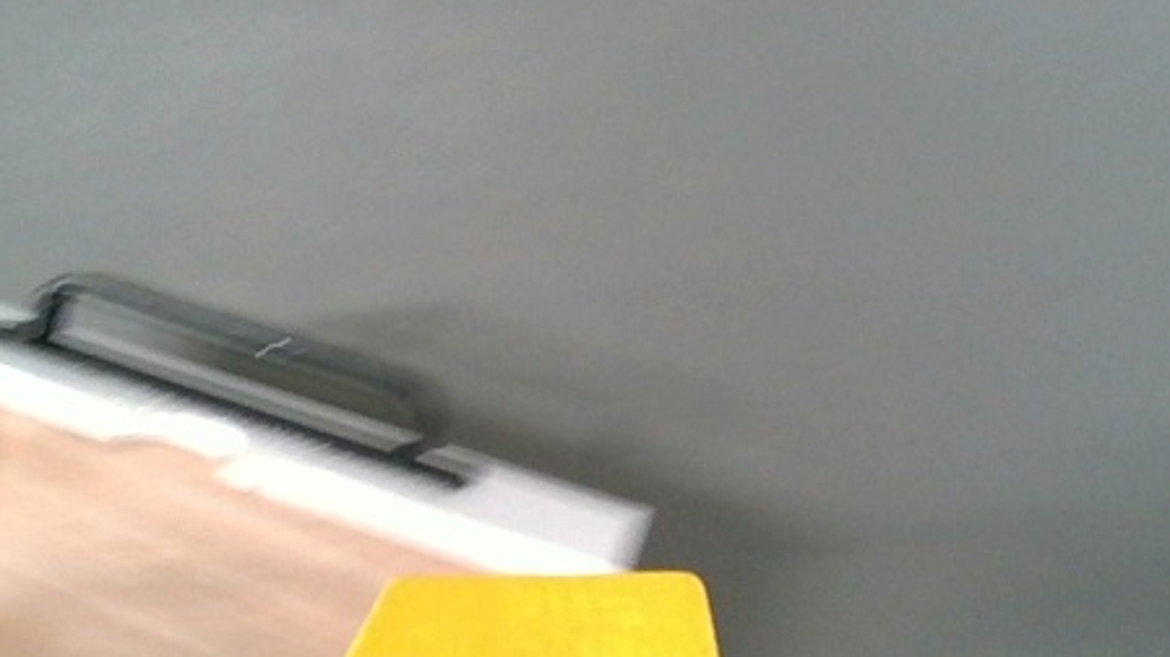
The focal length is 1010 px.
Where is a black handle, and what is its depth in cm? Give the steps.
Location: (243, 361)
Edges: (34, 299), (446, 425)
Size in pixels = sqrt((446 - 34)**2 + (425 - 299)**2) = 431 px
Actual size ~ 19.5 cm
Depth = focal length * actual size / size in pixels = 1010 * 19.5 / 431 = 45.7 cm
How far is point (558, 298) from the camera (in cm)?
49.5
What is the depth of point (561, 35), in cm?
47.1
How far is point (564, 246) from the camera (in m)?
0.490
